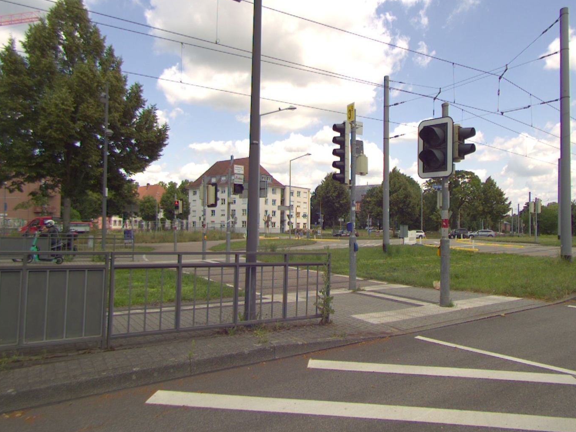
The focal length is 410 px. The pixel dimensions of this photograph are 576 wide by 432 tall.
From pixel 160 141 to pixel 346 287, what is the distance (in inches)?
807

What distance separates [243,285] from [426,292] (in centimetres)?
402

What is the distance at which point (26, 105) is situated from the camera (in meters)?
23.0

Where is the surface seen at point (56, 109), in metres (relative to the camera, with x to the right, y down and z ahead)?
(-11.49, -5.07, 21.00)

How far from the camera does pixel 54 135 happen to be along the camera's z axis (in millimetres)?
22356

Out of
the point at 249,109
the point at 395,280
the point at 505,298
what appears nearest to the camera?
the point at 249,109

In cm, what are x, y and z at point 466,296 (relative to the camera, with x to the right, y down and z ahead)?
(347, 149, 794)

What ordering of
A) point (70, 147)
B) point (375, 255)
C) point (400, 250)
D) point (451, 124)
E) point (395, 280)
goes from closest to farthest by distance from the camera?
point (451, 124) → point (395, 280) → point (375, 255) → point (400, 250) → point (70, 147)

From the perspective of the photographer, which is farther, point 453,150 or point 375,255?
point 375,255

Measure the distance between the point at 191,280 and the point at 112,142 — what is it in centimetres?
2024

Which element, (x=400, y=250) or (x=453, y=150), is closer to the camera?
(x=453, y=150)

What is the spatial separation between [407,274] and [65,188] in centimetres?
2222

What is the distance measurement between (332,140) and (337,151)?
304mm

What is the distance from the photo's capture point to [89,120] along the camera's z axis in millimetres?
23309

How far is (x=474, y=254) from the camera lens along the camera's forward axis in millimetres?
17740

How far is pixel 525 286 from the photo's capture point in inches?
331

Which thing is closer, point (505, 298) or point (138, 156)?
point (505, 298)

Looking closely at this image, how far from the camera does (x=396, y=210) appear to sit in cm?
7680

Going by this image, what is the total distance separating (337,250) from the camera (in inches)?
798

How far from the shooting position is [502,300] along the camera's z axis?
7.44 meters

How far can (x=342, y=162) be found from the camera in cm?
922

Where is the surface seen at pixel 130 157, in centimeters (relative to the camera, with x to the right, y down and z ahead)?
(-992, -356, 2659)

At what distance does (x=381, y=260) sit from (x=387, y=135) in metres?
7.91
